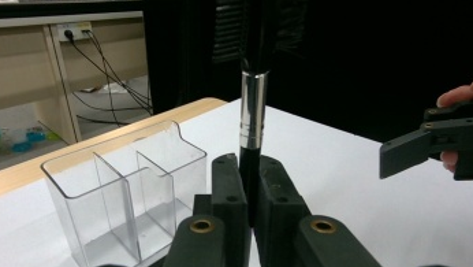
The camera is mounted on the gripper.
Work out how far the silver ferrule is from the camera's viewpoint. Answer: I'd estimate 84 millimetres.
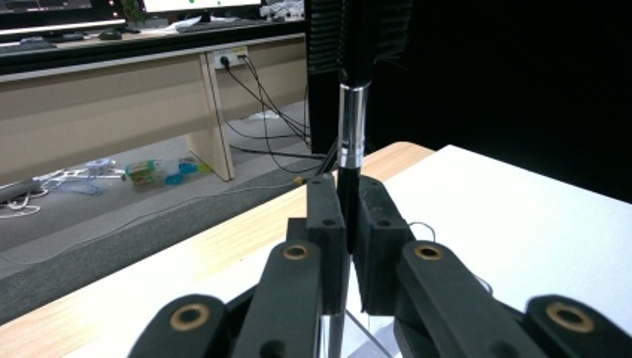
Work out how far the silver ferrule is from the camera's viewpoint. Answer: I'd estimate 86 millimetres.
